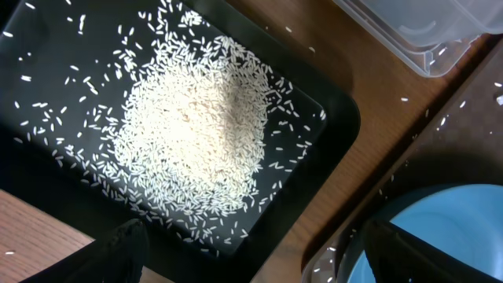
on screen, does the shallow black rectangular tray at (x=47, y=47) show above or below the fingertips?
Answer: above
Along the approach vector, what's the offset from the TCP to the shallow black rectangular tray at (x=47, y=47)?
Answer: around 0.134 metres
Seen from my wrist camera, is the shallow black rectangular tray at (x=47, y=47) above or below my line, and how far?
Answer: 0.052 metres up
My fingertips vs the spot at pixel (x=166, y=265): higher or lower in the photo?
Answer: higher
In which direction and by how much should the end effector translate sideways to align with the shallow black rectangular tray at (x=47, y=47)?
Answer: 0.157 metres left
